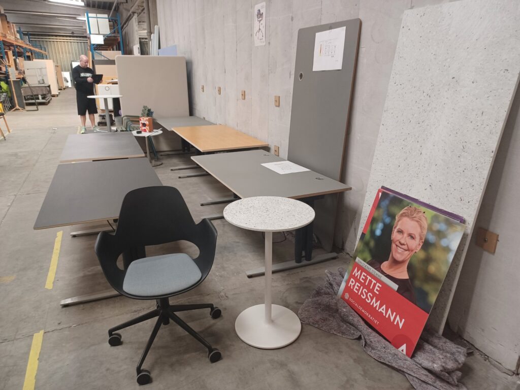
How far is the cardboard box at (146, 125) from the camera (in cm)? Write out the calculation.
Endpoints: (146, 116), (146, 132)
Actual size ≈ 25.3 cm
Size in pixels = 132 - 116 = 16 px
Focal length ≈ 380 px
Depth = focal length · actual size / size in pixels = 380 · 25.3 / 16 = 600.9 cm
